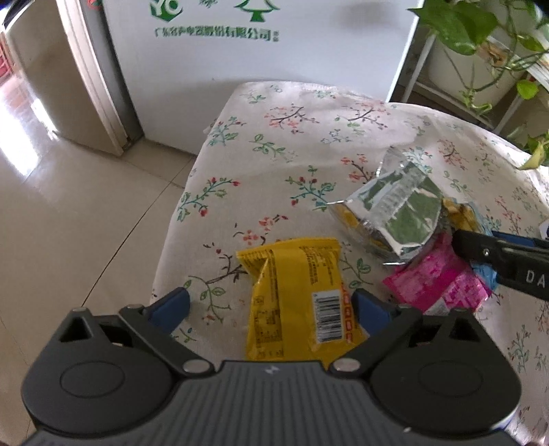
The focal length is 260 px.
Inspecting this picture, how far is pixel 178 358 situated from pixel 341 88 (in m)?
0.34

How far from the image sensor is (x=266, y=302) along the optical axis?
5.27 inches

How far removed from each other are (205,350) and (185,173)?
50.6 cm

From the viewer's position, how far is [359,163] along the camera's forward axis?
8.44 inches

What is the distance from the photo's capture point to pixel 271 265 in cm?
14.2

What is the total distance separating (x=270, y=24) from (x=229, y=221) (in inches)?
10.21

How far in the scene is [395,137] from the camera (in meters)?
0.24

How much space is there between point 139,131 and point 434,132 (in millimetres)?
666

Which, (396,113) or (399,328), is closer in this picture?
(399,328)

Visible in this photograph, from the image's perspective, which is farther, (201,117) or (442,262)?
(201,117)

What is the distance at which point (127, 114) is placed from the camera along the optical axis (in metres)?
0.53

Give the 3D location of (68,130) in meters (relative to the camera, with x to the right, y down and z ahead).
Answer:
(-0.648, -0.318, 0.578)

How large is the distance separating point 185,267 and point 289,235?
0.240ft

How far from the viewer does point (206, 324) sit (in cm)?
14.3

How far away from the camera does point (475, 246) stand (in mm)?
127

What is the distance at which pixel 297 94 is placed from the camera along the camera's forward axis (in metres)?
0.27

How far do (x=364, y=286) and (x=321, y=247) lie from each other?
4.0 cm

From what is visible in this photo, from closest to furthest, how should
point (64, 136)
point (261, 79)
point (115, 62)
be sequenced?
point (261, 79)
point (115, 62)
point (64, 136)

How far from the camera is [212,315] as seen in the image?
146 millimetres

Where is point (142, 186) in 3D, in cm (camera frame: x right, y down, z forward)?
(-30.6, -10.5, 54.9)

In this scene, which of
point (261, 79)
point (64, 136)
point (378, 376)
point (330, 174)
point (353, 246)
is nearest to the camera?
point (378, 376)

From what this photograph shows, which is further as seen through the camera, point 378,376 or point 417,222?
point 417,222

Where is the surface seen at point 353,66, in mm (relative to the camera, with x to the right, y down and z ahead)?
(100, -200, 255)
